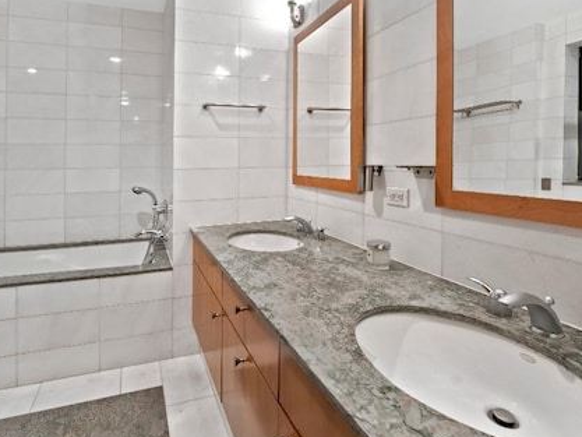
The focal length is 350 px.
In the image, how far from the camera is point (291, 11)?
2.11 metres

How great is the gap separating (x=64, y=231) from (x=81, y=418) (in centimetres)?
155

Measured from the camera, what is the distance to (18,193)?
243cm

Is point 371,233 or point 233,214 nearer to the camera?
point 371,233

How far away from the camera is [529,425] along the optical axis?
28.8 inches

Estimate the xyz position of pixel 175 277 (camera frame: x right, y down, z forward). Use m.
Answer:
(-0.74, 0.37, 2.13)

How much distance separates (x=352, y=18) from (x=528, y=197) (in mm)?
1089

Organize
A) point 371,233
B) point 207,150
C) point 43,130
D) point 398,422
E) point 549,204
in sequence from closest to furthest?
1. point 398,422
2. point 549,204
3. point 371,233
4. point 207,150
5. point 43,130

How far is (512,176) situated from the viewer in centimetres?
100

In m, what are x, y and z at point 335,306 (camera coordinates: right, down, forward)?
(0.11, 0.23, 0.95)

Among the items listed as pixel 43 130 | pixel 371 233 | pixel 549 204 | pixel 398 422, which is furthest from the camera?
pixel 43 130

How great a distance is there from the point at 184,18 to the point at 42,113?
1396 millimetres

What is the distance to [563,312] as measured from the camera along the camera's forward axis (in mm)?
926

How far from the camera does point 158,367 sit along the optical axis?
2.05 metres

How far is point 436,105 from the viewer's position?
1.22 meters

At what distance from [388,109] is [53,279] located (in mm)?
1927

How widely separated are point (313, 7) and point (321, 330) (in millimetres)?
1831

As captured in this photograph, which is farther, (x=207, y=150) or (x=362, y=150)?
(x=207, y=150)

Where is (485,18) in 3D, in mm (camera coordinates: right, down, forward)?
(530, -558, 1053)

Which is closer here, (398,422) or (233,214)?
(398,422)

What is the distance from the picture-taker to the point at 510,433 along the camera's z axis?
0.70m

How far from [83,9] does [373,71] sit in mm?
2409

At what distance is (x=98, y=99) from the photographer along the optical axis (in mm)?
2634
